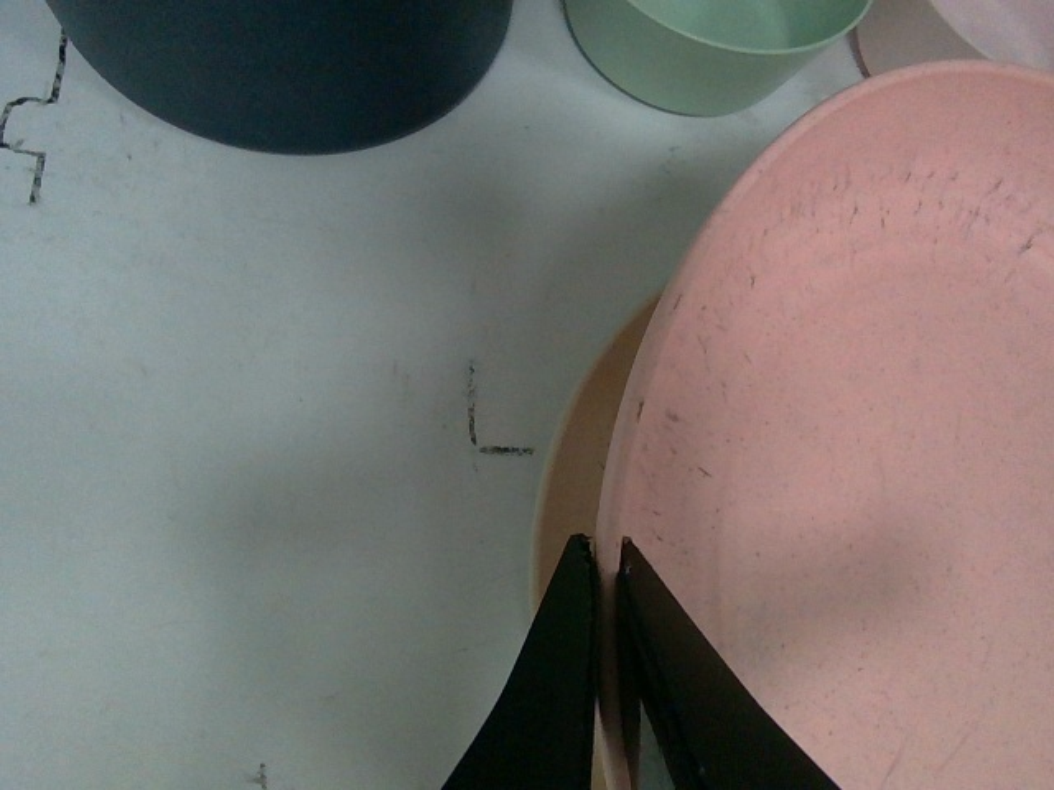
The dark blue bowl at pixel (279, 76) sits 0.181 metres from the camera.
